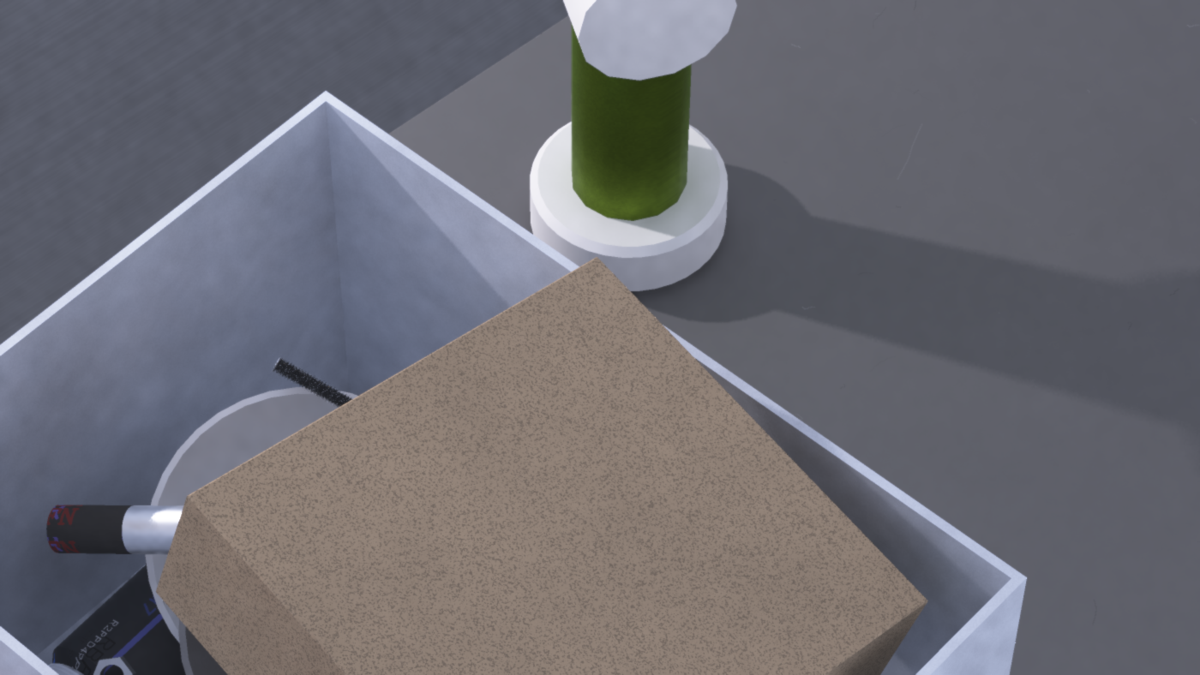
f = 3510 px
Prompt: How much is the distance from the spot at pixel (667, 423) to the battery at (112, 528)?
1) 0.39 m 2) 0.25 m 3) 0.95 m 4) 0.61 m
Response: 2

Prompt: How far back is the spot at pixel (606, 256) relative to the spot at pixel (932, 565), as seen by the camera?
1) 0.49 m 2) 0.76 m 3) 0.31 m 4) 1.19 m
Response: 3

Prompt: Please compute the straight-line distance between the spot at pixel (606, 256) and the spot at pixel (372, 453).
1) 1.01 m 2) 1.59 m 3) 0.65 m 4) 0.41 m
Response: 4

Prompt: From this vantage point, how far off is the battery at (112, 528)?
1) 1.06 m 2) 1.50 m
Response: 2

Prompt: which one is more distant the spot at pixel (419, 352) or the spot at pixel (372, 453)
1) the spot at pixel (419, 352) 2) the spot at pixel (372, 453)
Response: 1

